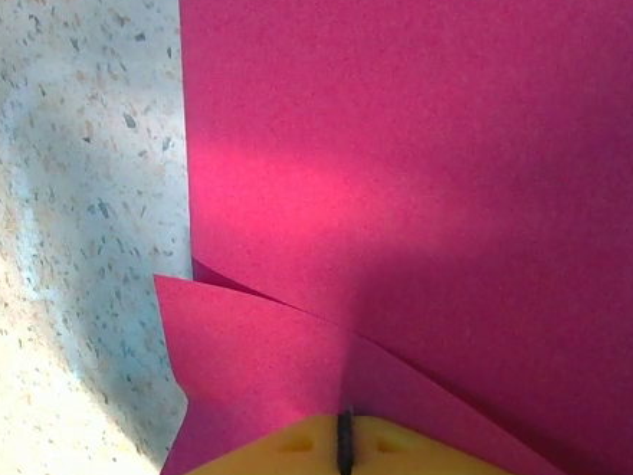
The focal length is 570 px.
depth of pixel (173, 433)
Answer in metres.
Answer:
Roughly 0.140 metres
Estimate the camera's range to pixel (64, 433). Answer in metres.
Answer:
Roughly 0.194 metres
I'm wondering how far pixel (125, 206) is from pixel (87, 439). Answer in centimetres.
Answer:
Roughly 9.5 centimetres
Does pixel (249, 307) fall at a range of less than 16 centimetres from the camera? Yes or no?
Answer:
Yes
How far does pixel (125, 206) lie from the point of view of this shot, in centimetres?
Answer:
Roughly 12.6 centimetres
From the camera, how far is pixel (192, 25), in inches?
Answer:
Roughly 3.7 inches
